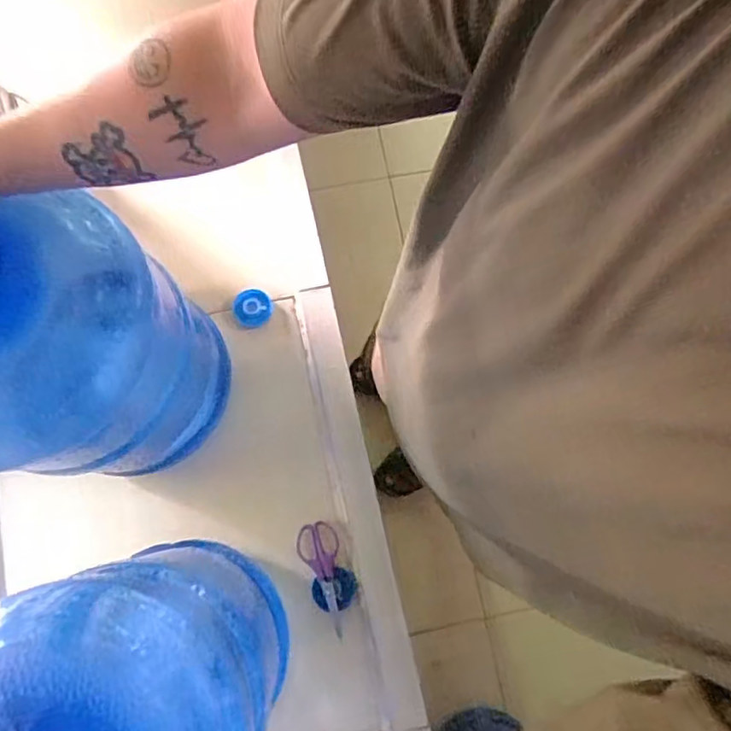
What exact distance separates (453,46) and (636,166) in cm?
11.7

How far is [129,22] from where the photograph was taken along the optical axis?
1008 millimetres

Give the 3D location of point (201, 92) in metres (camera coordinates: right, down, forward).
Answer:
(-0.099, -0.164, 0.342)

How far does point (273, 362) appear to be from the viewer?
89.1 centimetres

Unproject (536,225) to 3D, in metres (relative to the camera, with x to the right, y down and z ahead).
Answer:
(0.080, -0.066, 0.266)

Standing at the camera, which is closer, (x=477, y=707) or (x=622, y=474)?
(x=622, y=474)

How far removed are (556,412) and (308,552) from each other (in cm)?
54.2

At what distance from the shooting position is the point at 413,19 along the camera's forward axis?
273 millimetres

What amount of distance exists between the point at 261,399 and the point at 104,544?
0.969 ft

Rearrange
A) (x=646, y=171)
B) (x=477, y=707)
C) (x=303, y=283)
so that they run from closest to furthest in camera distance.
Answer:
(x=646, y=171) → (x=303, y=283) → (x=477, y=707)

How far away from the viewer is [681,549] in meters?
0.231

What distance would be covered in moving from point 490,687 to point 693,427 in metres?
1.269

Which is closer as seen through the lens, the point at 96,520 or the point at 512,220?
the point at 512,220

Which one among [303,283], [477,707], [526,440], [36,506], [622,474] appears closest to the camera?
[622,474]

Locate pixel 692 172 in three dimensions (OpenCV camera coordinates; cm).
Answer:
(11.4, -6.7, 19.8)

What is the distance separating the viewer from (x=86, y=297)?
0.465 m

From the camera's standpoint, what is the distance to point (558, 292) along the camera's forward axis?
0.267 m

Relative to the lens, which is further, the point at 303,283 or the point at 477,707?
the point at 477,707

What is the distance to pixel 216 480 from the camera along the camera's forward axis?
813 mm

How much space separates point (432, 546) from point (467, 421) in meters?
1.100

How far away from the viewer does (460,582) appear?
1.379 metres

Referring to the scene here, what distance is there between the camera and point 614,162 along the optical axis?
0.222 m

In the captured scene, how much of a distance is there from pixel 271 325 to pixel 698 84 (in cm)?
73.2
